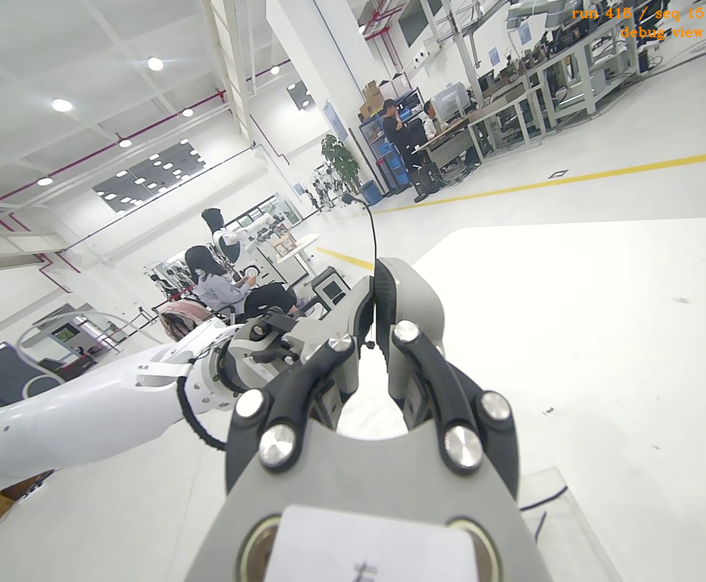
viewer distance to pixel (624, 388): 0.25m.
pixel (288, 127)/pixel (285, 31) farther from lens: Pixel (288, 127).
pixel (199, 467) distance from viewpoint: 1.56m.
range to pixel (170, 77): 4.52m.
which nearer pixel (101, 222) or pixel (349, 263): Pixel (349, 263).
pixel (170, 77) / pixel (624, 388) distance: 6.92m.
